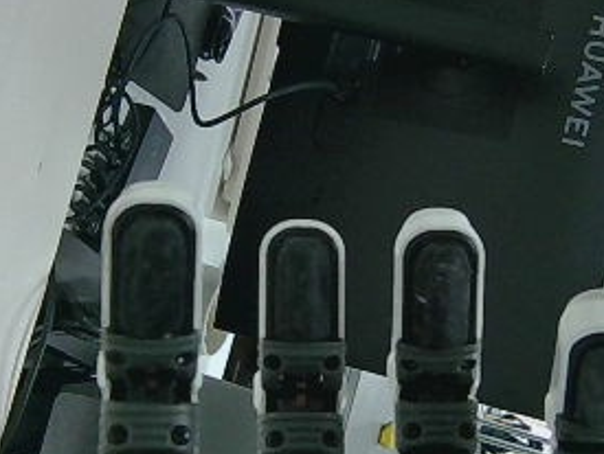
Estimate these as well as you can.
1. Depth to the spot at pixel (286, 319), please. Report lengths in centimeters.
Depth: 20.6 centimeters.
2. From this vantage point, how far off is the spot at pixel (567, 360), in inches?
It's about 7.3 inches away.
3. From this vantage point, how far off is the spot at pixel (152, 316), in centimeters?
Roughly 18.0 centimeters.
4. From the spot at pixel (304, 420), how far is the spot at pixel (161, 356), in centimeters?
approx 3.4 centimeters
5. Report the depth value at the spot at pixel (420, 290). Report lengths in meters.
Looks like 0.202 meters.
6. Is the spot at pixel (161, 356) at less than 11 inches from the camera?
Yes.
